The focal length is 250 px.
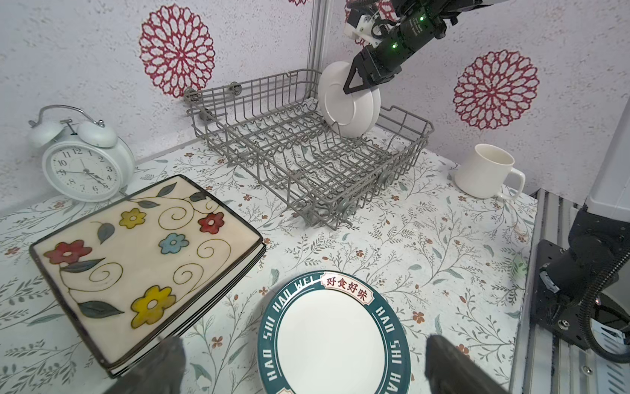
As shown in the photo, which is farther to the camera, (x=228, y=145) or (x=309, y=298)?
(x=228, y=145)

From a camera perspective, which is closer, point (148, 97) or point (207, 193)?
point (207, 193)

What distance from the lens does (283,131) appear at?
70.1 centimetres

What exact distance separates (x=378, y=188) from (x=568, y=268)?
329 millimetres

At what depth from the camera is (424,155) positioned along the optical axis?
70.8 cm

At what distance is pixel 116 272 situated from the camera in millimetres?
304

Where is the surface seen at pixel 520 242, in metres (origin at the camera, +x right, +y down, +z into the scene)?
(0.406, 0.085, 0.507)

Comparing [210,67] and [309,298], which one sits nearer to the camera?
[309,298]

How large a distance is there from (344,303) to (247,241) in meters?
0.159

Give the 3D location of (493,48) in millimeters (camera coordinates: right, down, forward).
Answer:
(418, -325, 613)

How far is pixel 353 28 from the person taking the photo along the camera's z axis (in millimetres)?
538

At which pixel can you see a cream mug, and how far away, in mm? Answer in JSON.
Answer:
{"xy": [484, 169], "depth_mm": 564}

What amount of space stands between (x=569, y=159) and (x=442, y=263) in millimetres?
453

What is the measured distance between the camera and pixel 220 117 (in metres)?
0.682

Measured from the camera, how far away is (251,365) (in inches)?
11.60

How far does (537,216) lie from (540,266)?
16.5 cm

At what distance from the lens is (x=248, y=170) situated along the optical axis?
513 millimetres

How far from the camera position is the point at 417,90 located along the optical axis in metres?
0.750
